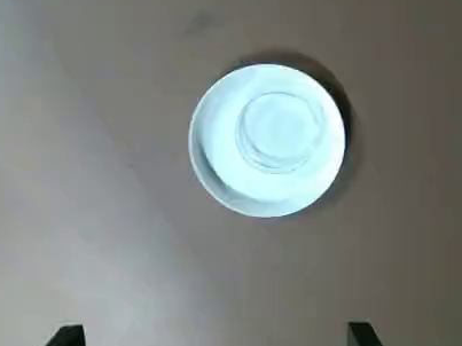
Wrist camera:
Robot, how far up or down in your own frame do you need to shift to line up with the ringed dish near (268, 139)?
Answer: Up 50 mm
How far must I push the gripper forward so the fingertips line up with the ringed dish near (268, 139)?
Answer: 393 mm
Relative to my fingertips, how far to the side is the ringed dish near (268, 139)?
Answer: Right 36 mm
